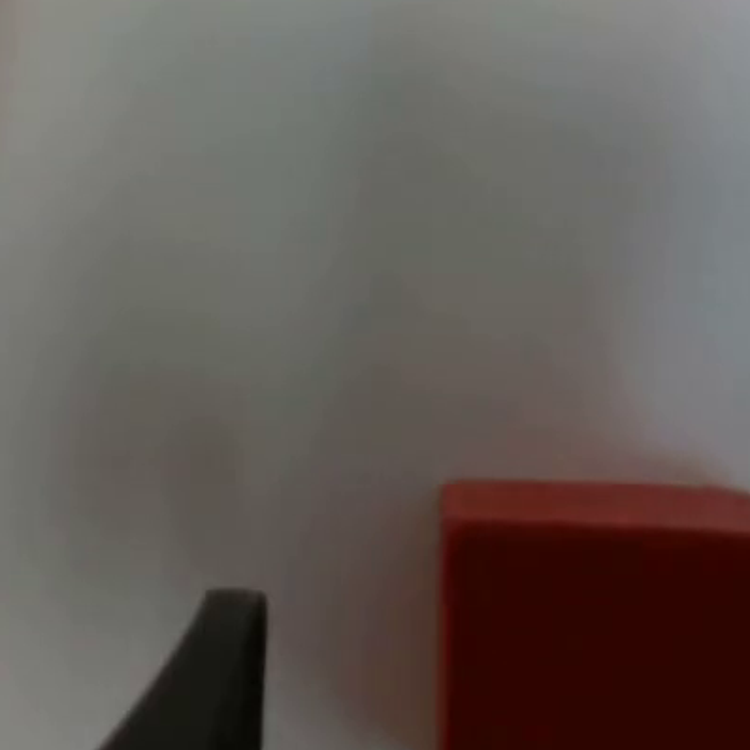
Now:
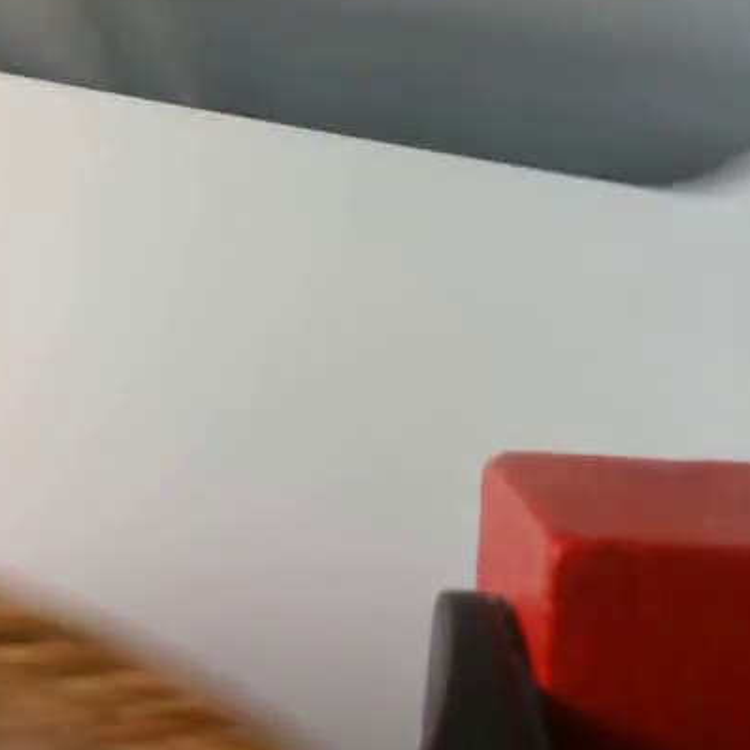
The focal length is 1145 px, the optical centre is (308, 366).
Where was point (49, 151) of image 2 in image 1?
out of view
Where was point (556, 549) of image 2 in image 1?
moved
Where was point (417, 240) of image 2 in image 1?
out of view
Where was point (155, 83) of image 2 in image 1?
out of view
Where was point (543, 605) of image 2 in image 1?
moved
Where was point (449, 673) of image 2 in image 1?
on the gripper
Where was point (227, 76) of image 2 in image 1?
out of view
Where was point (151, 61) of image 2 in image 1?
out of view
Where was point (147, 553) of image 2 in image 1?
out of view
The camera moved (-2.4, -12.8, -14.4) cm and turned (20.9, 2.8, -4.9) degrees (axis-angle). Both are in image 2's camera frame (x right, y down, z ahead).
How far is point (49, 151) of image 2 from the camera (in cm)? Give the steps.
Same point in image 1: out of view, so can't triangulate
Depth ~ 44.9 cm
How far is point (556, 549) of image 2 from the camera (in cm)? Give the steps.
Same point in image 1: it moved, so can't triangulate
Depth ~ 10.2 cm
